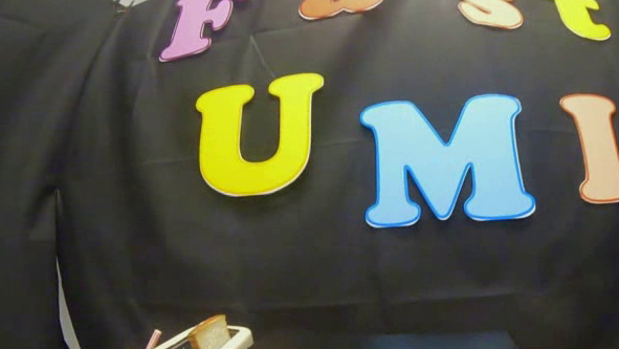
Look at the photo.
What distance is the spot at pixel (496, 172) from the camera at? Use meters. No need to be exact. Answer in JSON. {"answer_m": 0.60}
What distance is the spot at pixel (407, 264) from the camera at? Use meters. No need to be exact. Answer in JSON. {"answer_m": 0.60}
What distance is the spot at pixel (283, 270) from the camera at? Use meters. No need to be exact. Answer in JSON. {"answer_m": 0.65}
